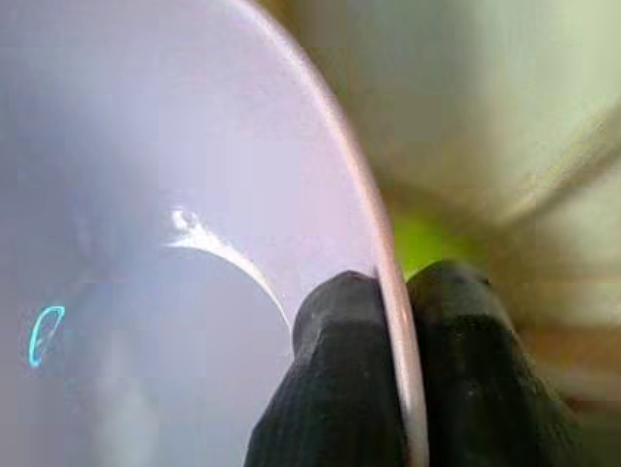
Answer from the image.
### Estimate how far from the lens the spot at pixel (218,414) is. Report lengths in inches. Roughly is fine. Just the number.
5

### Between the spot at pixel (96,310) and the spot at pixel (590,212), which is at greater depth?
spot at pixel (590,212)

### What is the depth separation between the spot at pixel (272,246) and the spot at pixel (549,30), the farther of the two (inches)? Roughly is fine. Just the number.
8

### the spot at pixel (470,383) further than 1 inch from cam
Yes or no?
yes

